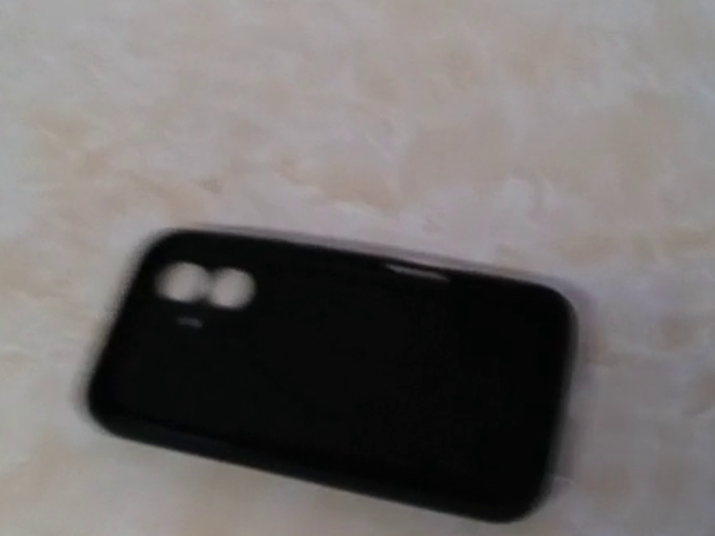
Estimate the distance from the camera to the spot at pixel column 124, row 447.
It's about 26.2 cm away.
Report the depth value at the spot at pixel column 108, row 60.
About 35.9 cm from the camera.
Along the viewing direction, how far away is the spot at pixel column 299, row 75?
The depth is 33.5 cm.
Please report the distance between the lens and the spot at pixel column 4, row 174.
Its depth is about 33.3 cm.
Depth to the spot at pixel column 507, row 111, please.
About 31.0 cm.
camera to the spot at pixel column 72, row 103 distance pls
Around 34.8 cm.
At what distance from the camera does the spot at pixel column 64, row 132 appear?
Around 34.0 cm.
